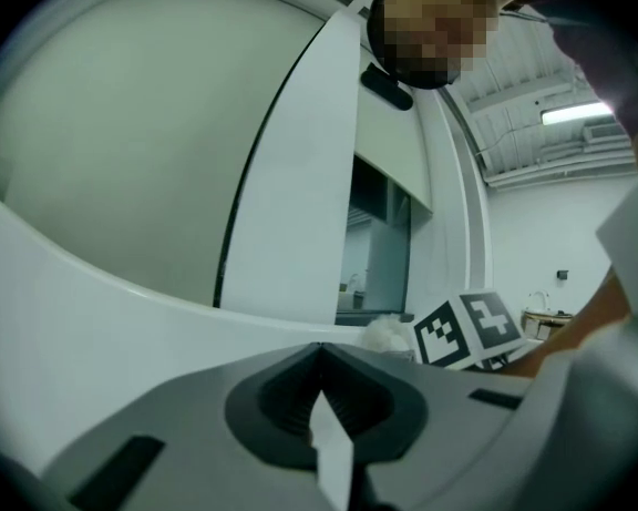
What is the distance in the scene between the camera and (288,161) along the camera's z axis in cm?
27.4

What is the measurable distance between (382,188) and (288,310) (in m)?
1.134

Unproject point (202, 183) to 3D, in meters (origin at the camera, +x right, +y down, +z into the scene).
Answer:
(-0.278, -0.173, 0.335)

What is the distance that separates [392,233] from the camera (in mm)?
1151

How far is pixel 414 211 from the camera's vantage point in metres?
1.026

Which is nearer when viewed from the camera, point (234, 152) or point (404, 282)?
point (234, 152)

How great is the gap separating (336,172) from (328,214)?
0.328 ft

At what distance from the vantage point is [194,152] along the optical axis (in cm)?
32.1

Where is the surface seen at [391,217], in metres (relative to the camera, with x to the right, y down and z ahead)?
(0.534, -0.283, 1.156)

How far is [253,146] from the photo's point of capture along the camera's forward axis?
40.1 cm

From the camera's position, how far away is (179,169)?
30.4 centimetres

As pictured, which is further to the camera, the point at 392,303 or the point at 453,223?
the point at 392,303

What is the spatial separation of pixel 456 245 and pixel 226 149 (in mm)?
1115

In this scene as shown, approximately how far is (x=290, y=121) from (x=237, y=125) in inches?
8.86

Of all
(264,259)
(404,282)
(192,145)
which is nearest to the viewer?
(264,259)

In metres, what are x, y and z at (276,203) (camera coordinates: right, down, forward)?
(-0.069, -0.084, 0.260)

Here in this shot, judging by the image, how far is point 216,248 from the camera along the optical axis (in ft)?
1.148

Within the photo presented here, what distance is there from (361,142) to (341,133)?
28.7 centimetres

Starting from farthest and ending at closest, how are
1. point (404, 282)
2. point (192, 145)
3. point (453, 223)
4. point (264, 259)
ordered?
point (404, 282) > point (453, 223) > point (192, 145) > point (264, 259)

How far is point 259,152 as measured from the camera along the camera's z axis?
24.8 cm

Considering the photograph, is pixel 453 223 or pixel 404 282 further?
pixel 404 282

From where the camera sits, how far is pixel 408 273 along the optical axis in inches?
39.39

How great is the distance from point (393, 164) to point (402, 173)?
75 millimetres
